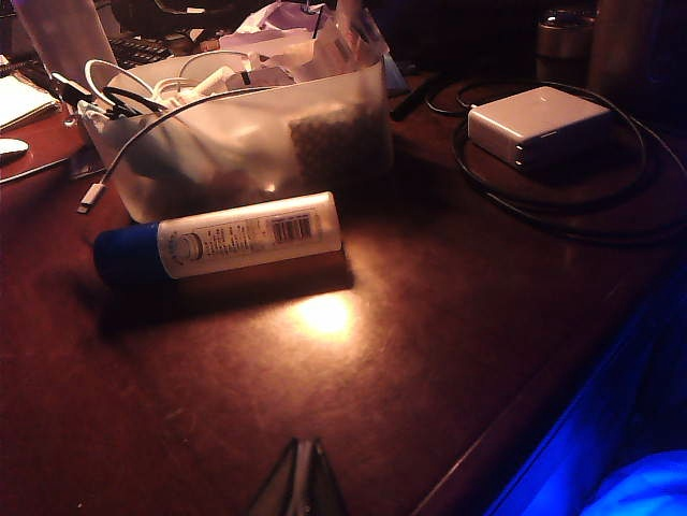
Is the liquid glue at [220, 240] inside 20 inches of the manipulator's finger tips? Yes or no?
=> Yes.
whats the distance gripper tips -> the translucent box at [247, 149]
(Unit: inches) Reply in plain English.
=> Straight-line range from the fingertips to the translucent box at [247, 149]: 11.5 inches.
Does the white power brick at [538, 126] appear on the left or right relative to the tool tip? Use a full sentence.
=> To bring the tool in line with the white power brick at [538, 126], nudge it right.
How far does the hand need to go straight ahead to be even with the white power brick at [538, 126], in inches? Use a full sentence.
=> Ignoring sideways offset, the white power brick at [538, 126] is ahead of the fingertips along the approach axis by 11.6 inches.
